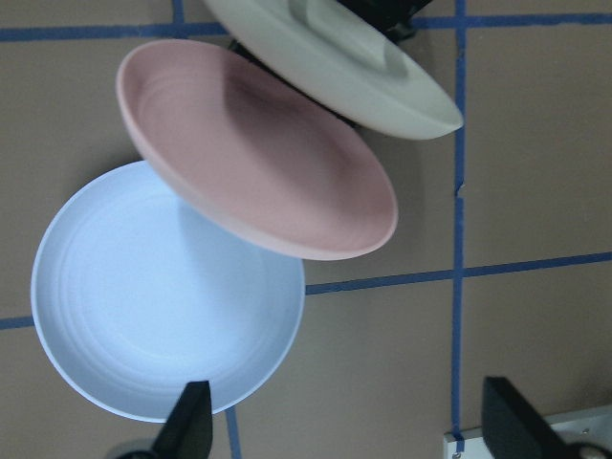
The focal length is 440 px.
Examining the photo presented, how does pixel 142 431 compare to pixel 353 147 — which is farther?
pixel 142 431

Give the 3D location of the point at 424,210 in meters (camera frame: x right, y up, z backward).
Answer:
(0.113, 0.020, -0.432)

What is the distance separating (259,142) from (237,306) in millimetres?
154

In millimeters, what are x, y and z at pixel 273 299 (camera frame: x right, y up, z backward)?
(-31, -59, -383)

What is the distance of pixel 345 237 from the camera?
280 millimetres

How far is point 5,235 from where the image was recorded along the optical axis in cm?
37.2

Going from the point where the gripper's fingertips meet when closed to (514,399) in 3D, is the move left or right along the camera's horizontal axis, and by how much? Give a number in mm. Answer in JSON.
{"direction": "right", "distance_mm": 47}

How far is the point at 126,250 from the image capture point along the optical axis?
367 millimetres

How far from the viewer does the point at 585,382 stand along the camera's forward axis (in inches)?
20.44

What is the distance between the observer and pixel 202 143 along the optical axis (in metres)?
0.275

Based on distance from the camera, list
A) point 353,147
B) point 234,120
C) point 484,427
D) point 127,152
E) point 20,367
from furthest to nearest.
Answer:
point 20,367, point 127,152, point 353,147, point 234,120, point 484,427

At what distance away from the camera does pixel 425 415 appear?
0.490 m

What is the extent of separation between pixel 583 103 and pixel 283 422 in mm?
439

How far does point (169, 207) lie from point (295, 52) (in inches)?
8.28

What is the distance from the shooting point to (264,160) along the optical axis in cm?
30.1

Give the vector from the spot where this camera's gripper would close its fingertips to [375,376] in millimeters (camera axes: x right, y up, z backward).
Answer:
(58, -95, -307)

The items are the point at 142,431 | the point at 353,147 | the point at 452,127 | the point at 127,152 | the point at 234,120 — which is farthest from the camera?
the point at 142,431

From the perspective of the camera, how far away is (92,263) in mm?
356

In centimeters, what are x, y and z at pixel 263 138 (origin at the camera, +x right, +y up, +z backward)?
(-3.2, 6.6, -31.3)

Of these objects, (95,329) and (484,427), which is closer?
(484,427)

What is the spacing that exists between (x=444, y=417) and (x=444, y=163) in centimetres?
28.3

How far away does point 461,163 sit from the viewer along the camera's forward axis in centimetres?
42.7

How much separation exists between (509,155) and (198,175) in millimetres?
319

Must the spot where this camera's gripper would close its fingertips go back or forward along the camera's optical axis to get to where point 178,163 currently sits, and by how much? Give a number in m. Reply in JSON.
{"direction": "forward", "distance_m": 0.080}

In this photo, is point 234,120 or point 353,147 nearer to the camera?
point 234,120

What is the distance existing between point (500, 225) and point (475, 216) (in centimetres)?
3.0

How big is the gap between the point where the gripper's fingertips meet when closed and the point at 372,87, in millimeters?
139
